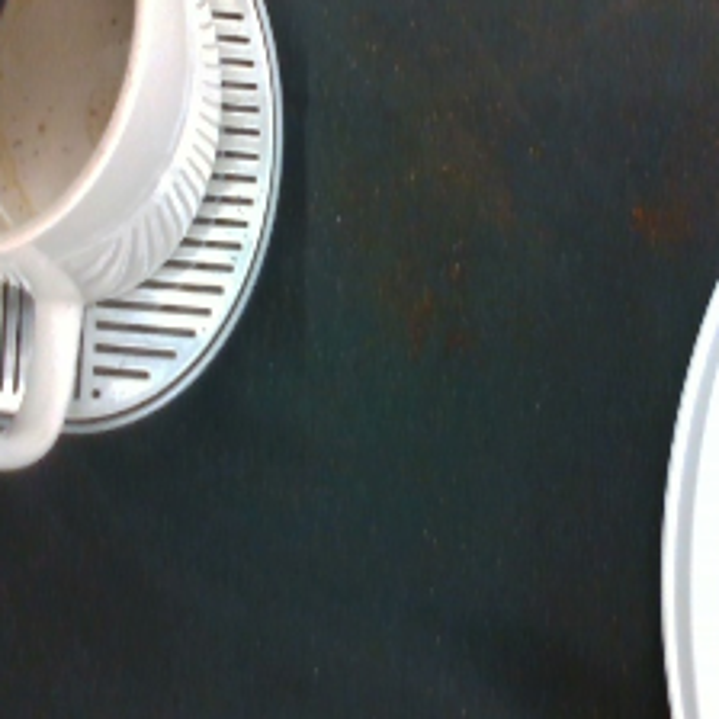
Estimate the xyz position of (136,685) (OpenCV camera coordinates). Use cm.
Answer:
(-9.3, 8.5, 31.3)

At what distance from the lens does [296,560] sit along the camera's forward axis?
31.6 cm

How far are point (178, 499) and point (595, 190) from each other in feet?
0.61

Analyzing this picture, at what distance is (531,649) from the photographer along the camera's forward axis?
0.32 m

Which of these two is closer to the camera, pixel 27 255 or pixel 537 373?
pixel 27 255

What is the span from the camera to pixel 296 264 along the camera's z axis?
12.54 inches

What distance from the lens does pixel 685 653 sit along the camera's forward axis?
30.7cm

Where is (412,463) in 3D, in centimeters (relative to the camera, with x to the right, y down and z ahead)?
(1.7, 2.8, 31.8)

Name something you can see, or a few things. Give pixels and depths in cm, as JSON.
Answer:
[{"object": "mug", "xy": [65, 113], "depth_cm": 28.8}, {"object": "drip tray", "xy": [207, 242], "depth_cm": 29.4}]

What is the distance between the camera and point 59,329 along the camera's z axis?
0.27 metres

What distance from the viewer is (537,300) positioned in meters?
0.32

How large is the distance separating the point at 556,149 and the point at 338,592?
0.488ft

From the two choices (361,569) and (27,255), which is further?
(361,569)

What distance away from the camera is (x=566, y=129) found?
32.2cm

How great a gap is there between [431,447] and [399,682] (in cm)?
6.3

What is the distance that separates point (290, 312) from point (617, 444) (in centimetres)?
13.7

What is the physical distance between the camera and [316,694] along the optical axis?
12.37 inches

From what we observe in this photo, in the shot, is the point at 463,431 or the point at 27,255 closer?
the point at 27,255
